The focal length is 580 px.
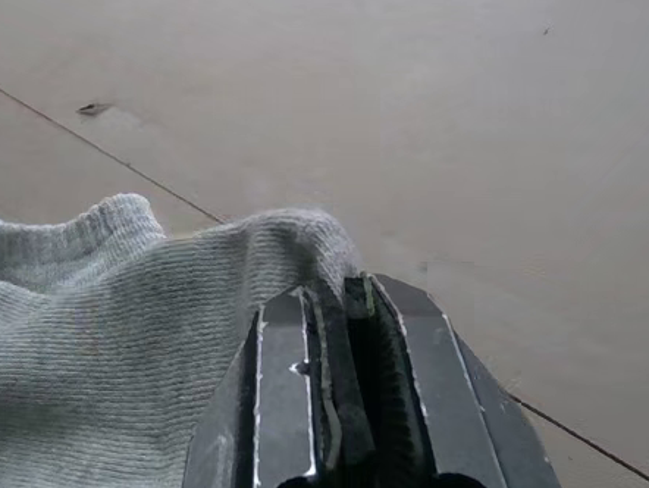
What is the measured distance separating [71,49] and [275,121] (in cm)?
11.8

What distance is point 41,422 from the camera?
113 mm

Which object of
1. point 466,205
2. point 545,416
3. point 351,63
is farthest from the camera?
point 351,63

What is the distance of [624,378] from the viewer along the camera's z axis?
14.7 centimetres

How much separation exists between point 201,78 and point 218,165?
5.5cm

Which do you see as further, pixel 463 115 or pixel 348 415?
pixel 463 115

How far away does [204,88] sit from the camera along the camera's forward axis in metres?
0.247

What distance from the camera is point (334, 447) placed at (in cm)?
6.2

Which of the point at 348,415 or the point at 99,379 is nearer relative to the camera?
the point at 348,415

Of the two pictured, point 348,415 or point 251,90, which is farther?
point 251,90

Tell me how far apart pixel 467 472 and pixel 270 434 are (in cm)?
2.0

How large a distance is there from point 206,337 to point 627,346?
0.109 meters

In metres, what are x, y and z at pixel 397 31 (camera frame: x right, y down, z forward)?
(0.031, -0.092, 0.250)

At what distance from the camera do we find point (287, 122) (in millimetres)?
228

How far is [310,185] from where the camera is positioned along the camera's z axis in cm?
20.5

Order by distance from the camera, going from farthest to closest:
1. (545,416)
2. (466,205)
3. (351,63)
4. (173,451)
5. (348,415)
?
(351,63) > (466,205) > (545,416) > (173,451) > (348,415)

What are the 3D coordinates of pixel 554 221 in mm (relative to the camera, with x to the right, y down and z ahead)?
(69, -7, 178)

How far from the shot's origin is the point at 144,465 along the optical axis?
10.1 centimetres

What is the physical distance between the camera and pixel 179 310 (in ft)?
0.372

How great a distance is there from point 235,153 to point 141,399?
0.429ft

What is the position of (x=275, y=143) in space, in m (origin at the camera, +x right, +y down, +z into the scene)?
(-0.019, -0.039, 0.222)

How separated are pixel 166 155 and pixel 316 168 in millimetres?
62

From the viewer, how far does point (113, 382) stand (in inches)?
4.37
